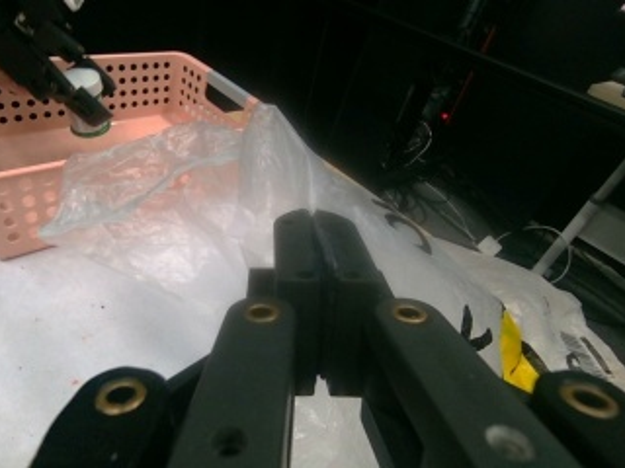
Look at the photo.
Q1. Checking: how far is the point at 12,402 from my camera right now? Use a full sentence.
A1. The picture puts the point at 12,402 at a depth of 0.8ft.

Q2. Checking: how far is the point at 522,252 from my camera right now? Use a full sentence.
A2. The picture puts the point at 522,252 at a depth of 5.5ft.

Q3. Checking: how far is the point at 557,119 from my camera right now? Use a full sentence.
A3. The picture puts the point at 557,119 at a depth of 5.1ft.

Q4. Checking: how far is the point at 616,153 from my camera right now? Use a full sentence.
A4. The picture puts the point at 616,153 at a depth of 4.5ft.

